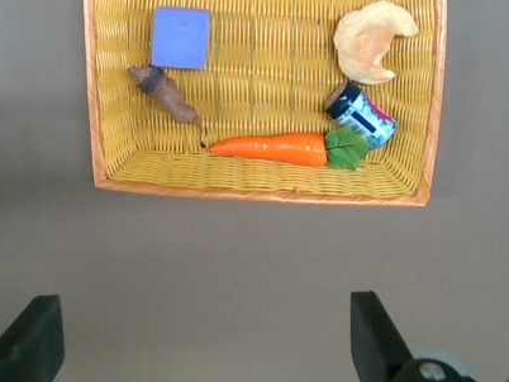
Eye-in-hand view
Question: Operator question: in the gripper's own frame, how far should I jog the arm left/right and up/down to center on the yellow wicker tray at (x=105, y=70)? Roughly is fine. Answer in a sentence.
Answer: The sideways and vertical offset from the gripper's axis to the yellow wicker tray at (x=105, y=70) is 140 mm to the left and 73 mm up.

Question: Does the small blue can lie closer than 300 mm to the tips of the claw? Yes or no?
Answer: no

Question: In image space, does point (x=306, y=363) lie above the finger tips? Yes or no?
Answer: No.

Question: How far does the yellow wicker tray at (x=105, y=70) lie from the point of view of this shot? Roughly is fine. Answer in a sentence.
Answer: The camera is separated from the yellow wicker tray by 560 mm.

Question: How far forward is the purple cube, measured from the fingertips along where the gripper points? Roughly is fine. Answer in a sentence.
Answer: In the pointing direction, the distance still to close between the jaws and the purple cube is 390 mm.

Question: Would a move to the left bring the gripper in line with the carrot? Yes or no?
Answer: no

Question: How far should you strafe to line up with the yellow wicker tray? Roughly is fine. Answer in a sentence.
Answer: The off-center distance of the yellow wicker tray from the gripper centerline is 140 mm to the left.

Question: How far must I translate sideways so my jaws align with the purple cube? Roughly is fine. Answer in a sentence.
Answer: The side offset from the fingertips to the purple cube works out to 50 mm to the left.

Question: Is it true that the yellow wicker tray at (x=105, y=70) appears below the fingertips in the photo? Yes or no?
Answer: No.

